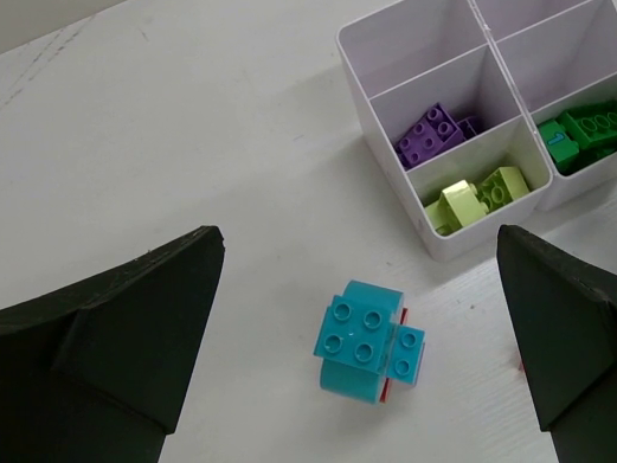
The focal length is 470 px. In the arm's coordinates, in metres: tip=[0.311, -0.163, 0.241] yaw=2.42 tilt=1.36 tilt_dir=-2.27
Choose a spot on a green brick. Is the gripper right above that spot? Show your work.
Green brick: at (603, 124)
Going straight down, the gripper lands at: (382, 302)
Error right in the image ≈ 0.163 m
Error up in the image ≈ 0.143 m
Image right, in the arm's axes = (cos(yaw), sin(yaw)) = (cos(2.42), sin(2.42)) = (-0.751, 0.661)
Image up, in the arm's axes = (-sin(yaw), cos(yaw)) = (-0.661, -0.751)
Move = error right × image right + error up × image up = 0.163 × (-0.751, 0.661) + 0.143 × (-0.661, -0.751) = (-0.217, 0.000) m
New position = tip + move = (0.311, -0.163) + (-0.217, 0.000) = (0.094, -0.163) m
Length of the move = √((-0.217)² + 0.000²) = 0.217 m
Lined up (within 0.02 m)? 0.217 ≥ 0.02, so no
